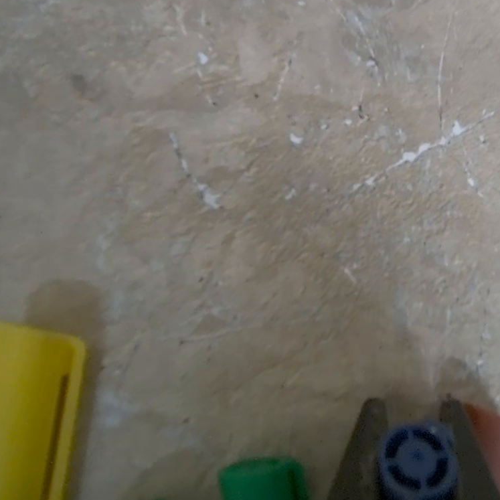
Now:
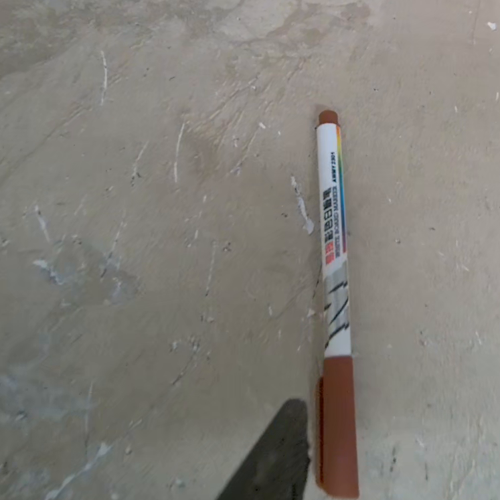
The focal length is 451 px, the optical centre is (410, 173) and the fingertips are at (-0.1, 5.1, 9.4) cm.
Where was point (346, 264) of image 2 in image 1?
out of view
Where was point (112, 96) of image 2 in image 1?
out of view
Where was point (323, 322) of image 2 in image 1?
out of view
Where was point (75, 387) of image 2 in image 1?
[425, 53]
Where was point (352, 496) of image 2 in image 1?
out of view
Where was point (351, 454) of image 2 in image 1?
out of view
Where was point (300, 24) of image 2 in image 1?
out of view
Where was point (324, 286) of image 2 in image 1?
out of view
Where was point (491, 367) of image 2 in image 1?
out of view
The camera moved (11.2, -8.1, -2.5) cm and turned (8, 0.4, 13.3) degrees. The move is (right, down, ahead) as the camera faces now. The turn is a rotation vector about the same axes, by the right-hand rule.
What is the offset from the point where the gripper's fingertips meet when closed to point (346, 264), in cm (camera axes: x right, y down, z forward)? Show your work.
In image 1: out of view, so can't triangulate
Estimated depth ≈ 18.0 cm
Right of the camera ≈ -2.6 cm
Down from the camera ≈ 3.4 cm
From the fingertips = (right, down, depth) − fingertips = (-2.6, 3.4, 18.0) − (-0.1, 5.1, 9.4) = (-2.5, -1.7, 8.6) cm
Is that point where the fingertips would close? no
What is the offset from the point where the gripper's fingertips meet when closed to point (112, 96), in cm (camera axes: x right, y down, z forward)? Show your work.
In image 1: out of view, so can't triangulate
Estimated depth ≈ 19.8 cm
Right of the camera ≈ -13.1 cm
Down from the camera ≈ -3.1 cm
From the fingertips = (right, down, depth) − fingertips = (-13.1, -3.1, 19.8) − (-0.1, 5.1, 9.4) = (-13.0, -8.2, 10.4) cm
Is that point where the fingertips would close? no
